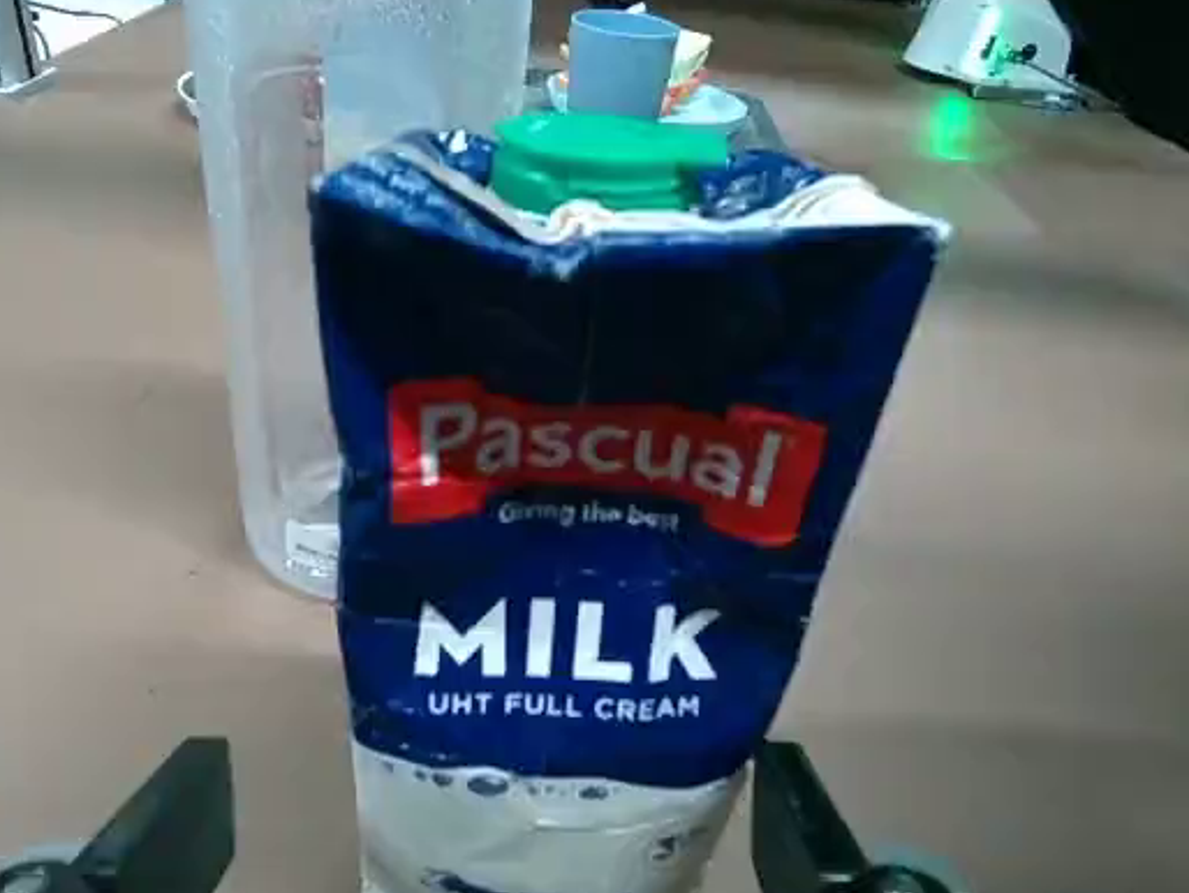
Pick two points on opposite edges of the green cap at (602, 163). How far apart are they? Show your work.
Actual size ~ 3.3 cm
Opposite edges: (493, 163), (725, 163)
Size in the image = 725 - 493 = 232 px
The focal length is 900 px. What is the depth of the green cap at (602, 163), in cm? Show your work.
Depth = focal length * actual size / size in the image = 900 * 3.3 / 232 = 12.8 cm
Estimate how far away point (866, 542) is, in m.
0.373
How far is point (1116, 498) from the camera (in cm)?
42.0
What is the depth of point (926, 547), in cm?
37.4
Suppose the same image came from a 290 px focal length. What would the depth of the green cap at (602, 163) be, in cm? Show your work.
Depth = focal length * actual size / size in the image = 290 * 3.3 / 232 = 4.1 cm
